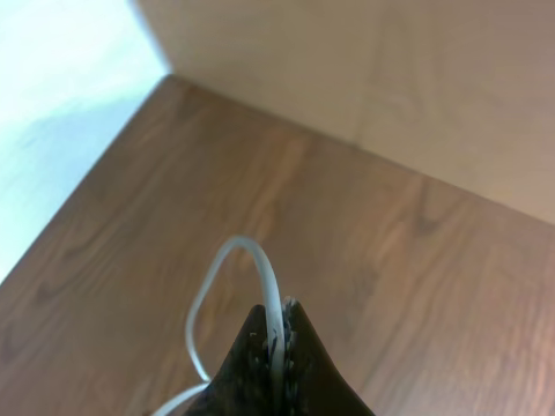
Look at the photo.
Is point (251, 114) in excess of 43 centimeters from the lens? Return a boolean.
True

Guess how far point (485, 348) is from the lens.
50.1 centimeters

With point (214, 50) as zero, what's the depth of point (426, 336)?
-8.4 centimeters

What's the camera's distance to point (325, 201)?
61.0 centimeters

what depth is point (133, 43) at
65.6 centimeters

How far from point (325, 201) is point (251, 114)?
22.3 centimeters

